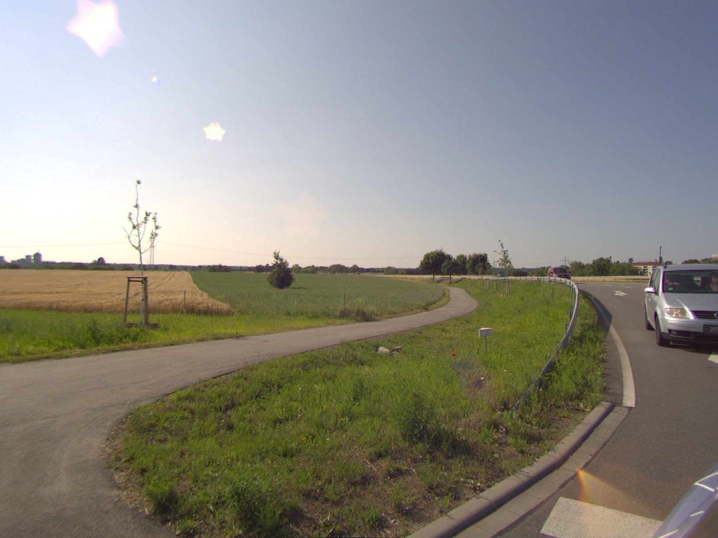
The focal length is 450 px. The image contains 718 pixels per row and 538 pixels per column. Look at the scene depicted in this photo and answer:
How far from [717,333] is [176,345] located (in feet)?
37.1

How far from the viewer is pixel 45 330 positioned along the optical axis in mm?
12571

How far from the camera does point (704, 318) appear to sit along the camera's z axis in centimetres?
819

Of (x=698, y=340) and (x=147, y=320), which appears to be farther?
(x=147, y=320)

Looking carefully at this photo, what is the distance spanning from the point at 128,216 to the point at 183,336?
5471 mm

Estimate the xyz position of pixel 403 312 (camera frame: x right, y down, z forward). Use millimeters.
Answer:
(2695, 2592, 27542)

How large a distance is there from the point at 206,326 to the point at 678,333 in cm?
1418

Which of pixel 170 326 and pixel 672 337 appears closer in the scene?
pixel 672 337

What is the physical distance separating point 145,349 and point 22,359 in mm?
2331

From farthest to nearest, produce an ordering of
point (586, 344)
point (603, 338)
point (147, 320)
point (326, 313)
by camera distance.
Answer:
point (326, 313) → point (147, 320) → point (603, 338) → point (586, 344)

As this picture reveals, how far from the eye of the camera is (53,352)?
964 cm

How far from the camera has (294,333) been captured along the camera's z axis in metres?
14.2

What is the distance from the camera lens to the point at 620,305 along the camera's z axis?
1754cm

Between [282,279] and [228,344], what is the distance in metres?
68.2

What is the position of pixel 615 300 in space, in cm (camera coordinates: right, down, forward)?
(1143, 136, 2010)

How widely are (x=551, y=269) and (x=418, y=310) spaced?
56.1ft

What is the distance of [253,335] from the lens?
534 inches

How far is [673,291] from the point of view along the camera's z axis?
9227 millimetres

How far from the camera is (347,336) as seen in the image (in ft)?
44.0

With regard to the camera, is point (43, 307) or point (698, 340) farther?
point (43, 307)

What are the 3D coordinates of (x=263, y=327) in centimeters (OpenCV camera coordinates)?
(-346, 201, 1599)

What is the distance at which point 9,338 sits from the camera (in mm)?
11296

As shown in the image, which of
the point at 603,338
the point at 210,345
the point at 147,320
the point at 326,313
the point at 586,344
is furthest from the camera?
the point at 326,313
